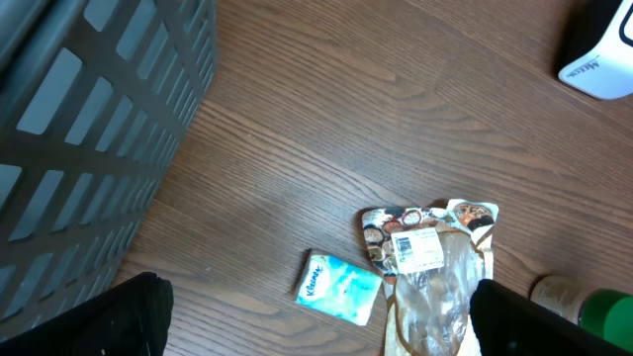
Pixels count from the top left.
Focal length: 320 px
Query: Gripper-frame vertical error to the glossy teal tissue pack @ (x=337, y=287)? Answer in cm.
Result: Shift 15.8 centimeters down.
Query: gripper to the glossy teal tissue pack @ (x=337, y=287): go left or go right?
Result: Hmm, right.
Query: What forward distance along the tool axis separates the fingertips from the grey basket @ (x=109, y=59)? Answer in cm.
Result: That'd be 6.2 centimeters.
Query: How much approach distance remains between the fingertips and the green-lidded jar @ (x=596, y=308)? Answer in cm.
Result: 15.0 centimeters or so.
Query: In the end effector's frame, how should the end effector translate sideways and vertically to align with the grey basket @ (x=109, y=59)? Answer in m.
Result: You'd move 0.081 meters left and 0.059 meters up.
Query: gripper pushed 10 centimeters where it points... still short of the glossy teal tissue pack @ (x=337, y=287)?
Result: yes
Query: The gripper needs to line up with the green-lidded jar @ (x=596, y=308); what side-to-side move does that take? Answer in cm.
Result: 26.9 centimeters right, more or less.
